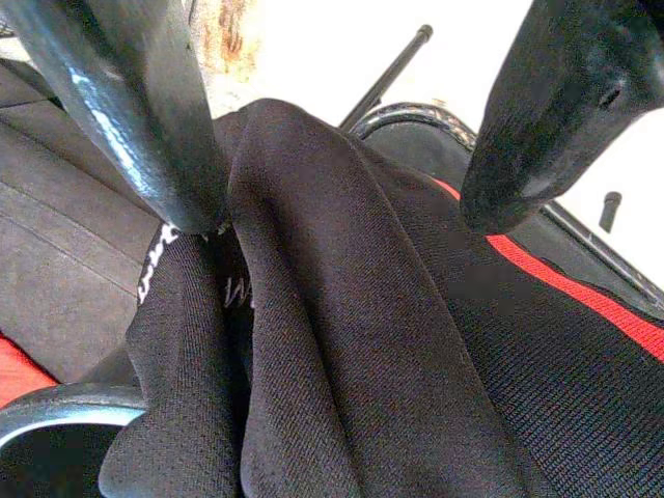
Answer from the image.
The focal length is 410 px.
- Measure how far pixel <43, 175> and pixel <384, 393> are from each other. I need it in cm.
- I'd say 64.7cm.
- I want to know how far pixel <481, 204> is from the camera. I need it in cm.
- Estimated at 10.1cm.
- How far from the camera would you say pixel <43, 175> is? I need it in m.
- That's 0.563m.
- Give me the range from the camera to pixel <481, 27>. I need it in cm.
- I'd estimate 62.6cm.
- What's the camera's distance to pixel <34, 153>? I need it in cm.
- That's 58.8cm.
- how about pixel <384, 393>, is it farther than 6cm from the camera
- Yes
